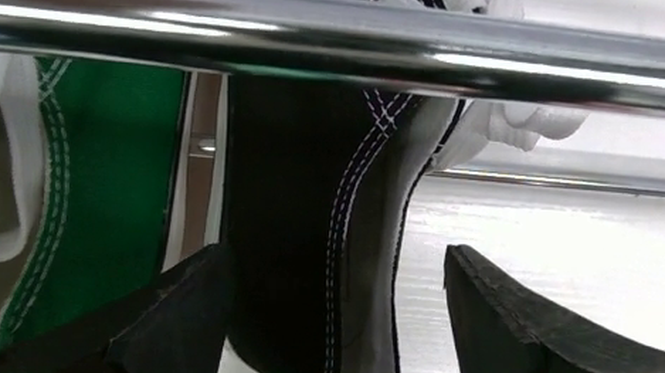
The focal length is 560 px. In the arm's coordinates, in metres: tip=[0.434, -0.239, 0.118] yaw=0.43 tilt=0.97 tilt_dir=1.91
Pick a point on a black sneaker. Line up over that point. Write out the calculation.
Black sneaker: at (325, 159)
Going straight down, the gripper lands at: (336, 255)
Offset right in the picture ≈ -0.003 m
Offset up in the picture ≈ 0.027 m
Picture right, in the arm's axes = (cos(yaw), sin(yaw)) = (cos(0.43), sin(0.43)) = (0.909, 0.417)
Picture up, in the arm's axes = (-sin(yaw), cos(yaw)) = (-0.417, 0.909)
Move = offset right * picture right + offset up * picture up = -0.003 * (0.909, 0.417) + 0.027 * (-0.417, 0.909) = (-0.014, 0.023) m
Goal = tip + move = (0.434, -0.239) + (-0.014, 0.023) = (0.420, -0.216) m
Length of the move = sqrt((-0.014)^2 + 0.023^2) = 0.027 m
Already lined up (within 0.02 m)? 0.027 >= 0.02, so no
